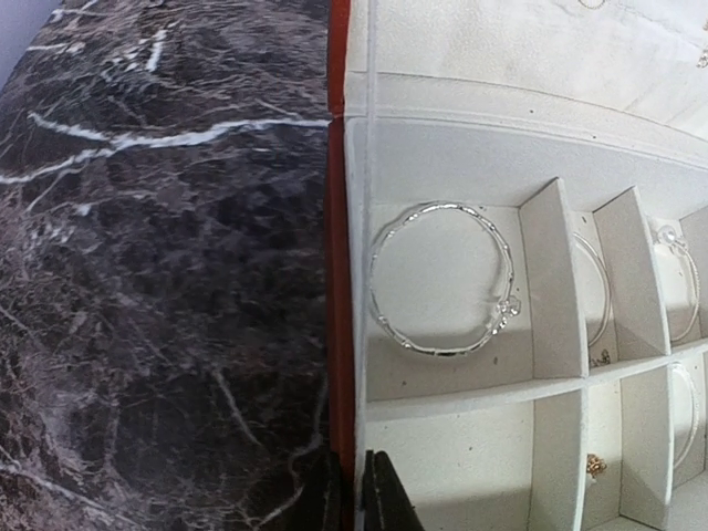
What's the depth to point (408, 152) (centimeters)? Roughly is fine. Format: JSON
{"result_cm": 13}
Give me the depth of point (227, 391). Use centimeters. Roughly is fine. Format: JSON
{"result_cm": 14}
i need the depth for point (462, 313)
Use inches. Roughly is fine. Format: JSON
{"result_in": 6}
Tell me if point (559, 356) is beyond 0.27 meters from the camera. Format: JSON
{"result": false}
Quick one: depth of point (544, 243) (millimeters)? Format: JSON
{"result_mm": 146}
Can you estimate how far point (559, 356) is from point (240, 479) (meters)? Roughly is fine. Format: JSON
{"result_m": 0.13}
